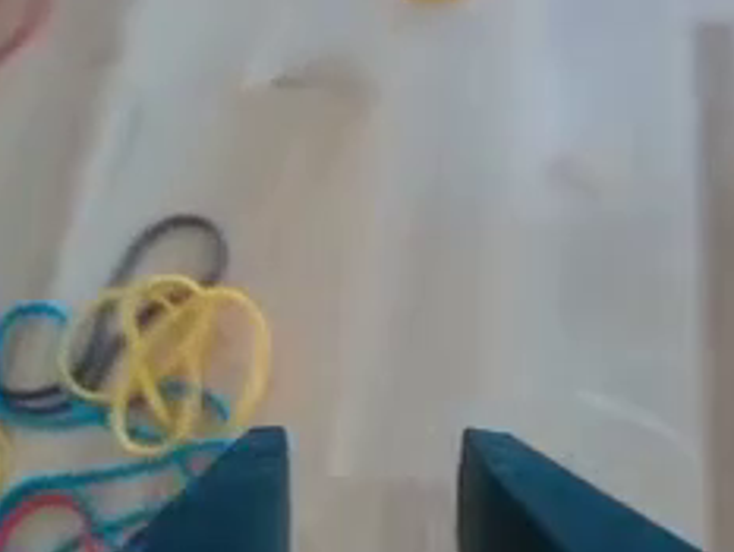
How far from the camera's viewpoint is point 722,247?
0.841 ft

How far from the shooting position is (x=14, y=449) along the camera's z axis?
26.9cm

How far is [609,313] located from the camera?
254 millimetres

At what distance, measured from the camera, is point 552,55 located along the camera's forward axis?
0.976ft

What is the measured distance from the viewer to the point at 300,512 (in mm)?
245

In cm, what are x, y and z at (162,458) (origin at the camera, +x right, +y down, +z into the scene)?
(-5.2, 4.7, 25.7)

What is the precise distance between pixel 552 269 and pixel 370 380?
5.4 cm

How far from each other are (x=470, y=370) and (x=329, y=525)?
51mm

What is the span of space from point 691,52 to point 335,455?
0.146m

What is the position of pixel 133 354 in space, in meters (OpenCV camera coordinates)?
(-0.063, 0.021, 0.273)

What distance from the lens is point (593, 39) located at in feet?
0.973

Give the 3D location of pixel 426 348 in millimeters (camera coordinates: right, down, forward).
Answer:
(14, 18, 260)

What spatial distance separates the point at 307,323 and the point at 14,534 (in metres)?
0.093

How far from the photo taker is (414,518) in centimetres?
23.8

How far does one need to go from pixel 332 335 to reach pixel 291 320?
0.50 inches

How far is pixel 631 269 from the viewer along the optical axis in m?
0.258

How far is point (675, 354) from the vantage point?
245 millimetres
